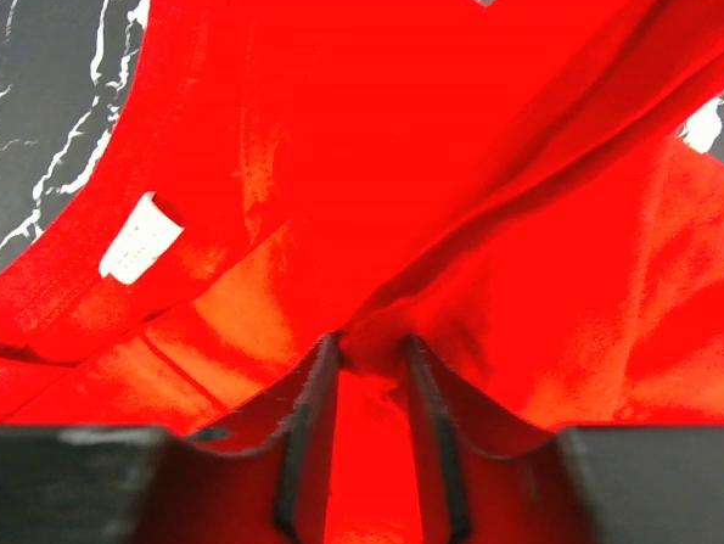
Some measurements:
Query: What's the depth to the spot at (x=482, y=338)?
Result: 6.0 inches.
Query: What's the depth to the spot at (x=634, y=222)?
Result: 6.0 inches.
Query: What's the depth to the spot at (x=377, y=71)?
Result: 6.3 inches.
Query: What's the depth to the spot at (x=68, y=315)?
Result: 6.6 inches.
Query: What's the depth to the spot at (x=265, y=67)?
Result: 6.4 inches.
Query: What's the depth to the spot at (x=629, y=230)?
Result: 6.0 inches.
